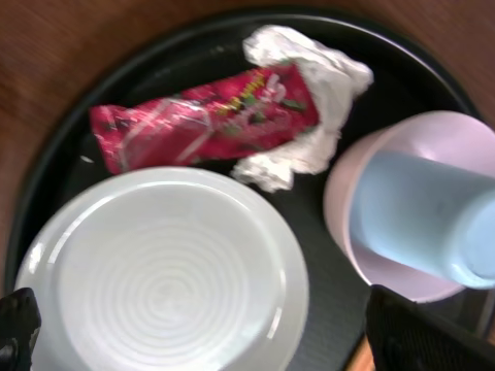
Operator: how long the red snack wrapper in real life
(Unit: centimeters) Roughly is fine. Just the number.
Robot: 13
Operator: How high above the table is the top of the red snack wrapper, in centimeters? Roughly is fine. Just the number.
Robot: 3
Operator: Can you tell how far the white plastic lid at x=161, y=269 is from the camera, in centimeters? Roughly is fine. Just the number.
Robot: 23
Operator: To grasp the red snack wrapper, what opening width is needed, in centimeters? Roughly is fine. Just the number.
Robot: 5
